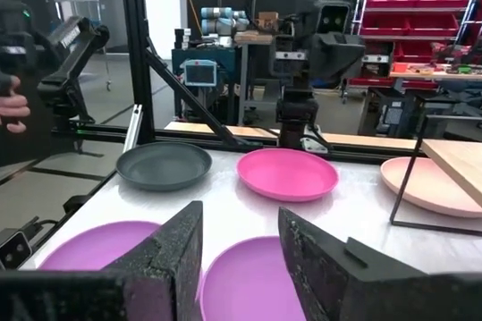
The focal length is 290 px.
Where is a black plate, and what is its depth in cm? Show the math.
Position in the image: (163, 165)
Edges: (116, 166), (210, 166)
Size in pixels = 210 - 116 = 94 px
True size: about 19.1 cm
Distance from the camera = focal length * true size / size in pixels = 290 * 19.1 / 94 = 58.9 cm
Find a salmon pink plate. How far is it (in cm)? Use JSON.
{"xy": [433, 191], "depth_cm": 53.0}
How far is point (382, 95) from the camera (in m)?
2.583
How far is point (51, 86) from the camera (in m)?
0.728
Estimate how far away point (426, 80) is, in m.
2.792
